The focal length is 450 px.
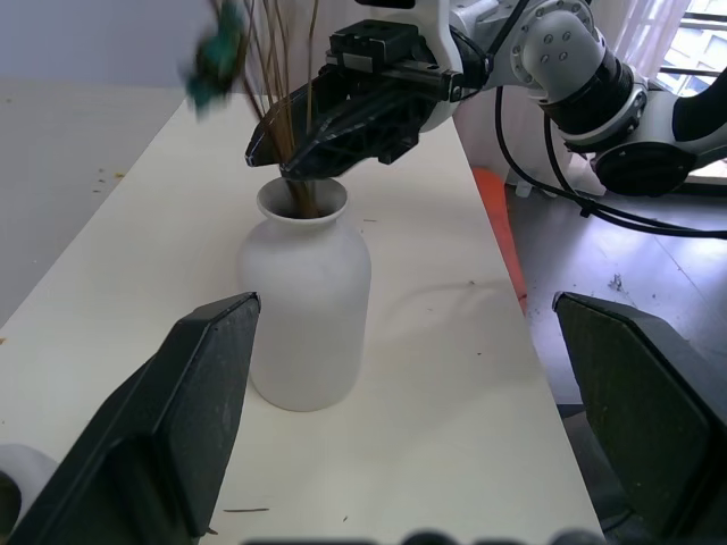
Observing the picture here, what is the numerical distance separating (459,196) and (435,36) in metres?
0.278

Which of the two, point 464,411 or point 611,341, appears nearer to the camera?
point 611,341

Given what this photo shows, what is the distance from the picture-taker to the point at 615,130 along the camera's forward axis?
0.319 m

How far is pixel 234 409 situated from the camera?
0.084 meters

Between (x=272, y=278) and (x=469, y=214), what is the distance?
0.298 meters

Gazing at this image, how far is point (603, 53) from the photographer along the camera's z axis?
0.295 metres

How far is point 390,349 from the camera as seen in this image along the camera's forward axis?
328 millimetres

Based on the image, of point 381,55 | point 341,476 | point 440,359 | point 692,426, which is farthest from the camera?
point 440,359

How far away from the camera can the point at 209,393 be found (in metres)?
0.073

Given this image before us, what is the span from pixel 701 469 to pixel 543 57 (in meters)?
0.292

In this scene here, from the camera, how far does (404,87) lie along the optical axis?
209mm

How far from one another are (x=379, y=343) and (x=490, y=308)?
0.326ft

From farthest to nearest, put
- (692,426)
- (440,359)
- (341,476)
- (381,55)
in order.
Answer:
1. (440,359)
2. (341,476)
3. (381,55)
4. (692,426)

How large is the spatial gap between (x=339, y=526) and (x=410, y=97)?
0.734ft

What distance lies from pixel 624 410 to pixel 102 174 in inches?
21.55

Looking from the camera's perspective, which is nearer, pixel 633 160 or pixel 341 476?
pixel 341 476

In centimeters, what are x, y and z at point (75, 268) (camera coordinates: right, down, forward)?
(-24.3, -0.5, 37.3)

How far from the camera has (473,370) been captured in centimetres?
31.8

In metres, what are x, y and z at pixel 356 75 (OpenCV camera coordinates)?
(-0.004, -0.103, 0.231)

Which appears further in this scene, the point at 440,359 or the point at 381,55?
the point at 440,359

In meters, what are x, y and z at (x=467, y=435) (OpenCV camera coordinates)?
(0.065, 0.101, 0.281)

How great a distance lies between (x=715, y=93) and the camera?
0.289 m

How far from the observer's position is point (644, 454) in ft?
0.233
